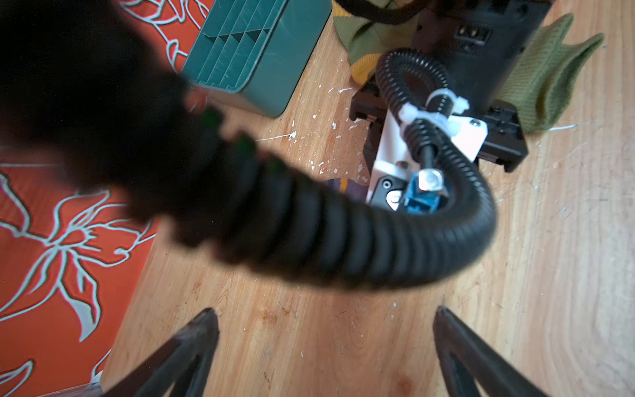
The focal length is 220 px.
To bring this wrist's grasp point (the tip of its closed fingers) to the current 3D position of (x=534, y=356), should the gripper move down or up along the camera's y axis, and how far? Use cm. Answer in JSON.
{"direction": "down", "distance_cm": 5.4}

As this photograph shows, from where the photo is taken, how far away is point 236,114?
0.479 metres

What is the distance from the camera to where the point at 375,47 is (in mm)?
294

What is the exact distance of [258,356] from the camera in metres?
0.278

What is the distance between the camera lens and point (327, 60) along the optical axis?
0.358 metres

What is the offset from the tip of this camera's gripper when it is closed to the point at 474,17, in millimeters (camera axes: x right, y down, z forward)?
(68, -123, 4)

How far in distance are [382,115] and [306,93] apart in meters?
0.258

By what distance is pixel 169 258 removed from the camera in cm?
47.1

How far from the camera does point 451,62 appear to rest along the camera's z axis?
4.38 inches

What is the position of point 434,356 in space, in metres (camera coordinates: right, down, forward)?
(0.091, 0.125, 0.181)

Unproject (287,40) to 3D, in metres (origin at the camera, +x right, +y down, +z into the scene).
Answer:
(-0.053, -0.214, 0.336)

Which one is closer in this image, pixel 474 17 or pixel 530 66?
pixel 474 17

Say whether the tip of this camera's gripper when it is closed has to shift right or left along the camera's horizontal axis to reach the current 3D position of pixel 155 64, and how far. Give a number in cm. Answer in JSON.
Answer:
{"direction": "left", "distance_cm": 3.1}

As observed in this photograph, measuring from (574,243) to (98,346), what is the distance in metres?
0.828

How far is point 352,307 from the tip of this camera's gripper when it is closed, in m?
0.152

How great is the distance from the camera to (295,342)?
25.5 cm

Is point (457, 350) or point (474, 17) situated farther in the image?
point (474, 17)

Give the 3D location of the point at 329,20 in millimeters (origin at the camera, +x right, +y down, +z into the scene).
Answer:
(13, -276, 383)

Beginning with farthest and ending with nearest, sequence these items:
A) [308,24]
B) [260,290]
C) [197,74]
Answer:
1. [197,74]
2. [308,24]
3. [260,290]

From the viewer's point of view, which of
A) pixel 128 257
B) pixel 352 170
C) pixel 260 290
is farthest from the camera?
pixel 128 257

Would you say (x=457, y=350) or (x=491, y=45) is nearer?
(x=457, y=350)

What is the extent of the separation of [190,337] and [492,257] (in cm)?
20.7

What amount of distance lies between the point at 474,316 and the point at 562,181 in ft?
0.380

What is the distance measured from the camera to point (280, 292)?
28.5 centimetres

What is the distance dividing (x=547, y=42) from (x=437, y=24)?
0.148 meters

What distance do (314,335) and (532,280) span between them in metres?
0.200

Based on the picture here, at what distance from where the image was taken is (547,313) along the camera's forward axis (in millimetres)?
153
